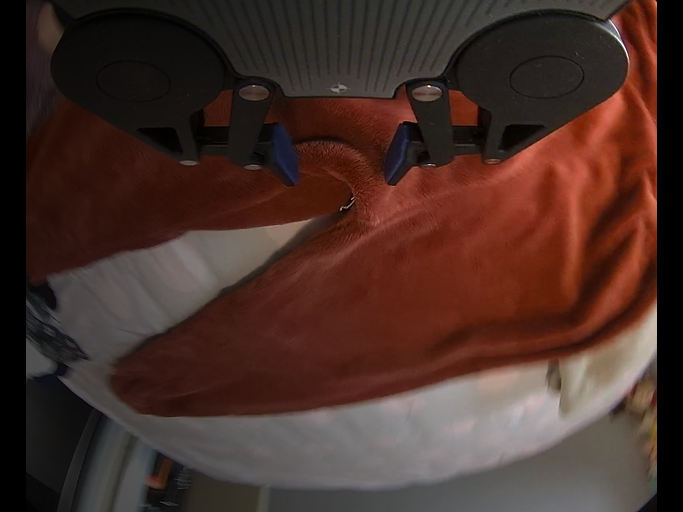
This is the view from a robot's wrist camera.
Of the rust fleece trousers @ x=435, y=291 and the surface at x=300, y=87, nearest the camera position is the surface at x=300, y=87.
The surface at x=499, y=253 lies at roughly 22.4 centimetres from the camera.
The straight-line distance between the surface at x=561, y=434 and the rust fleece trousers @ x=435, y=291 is 91.5 centimetres.
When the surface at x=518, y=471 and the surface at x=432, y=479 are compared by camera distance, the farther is the surface at x=518, y=471.
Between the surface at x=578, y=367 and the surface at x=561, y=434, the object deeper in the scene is the surface at x=561, y=434.
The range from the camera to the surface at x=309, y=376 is 32.9 centimetres.
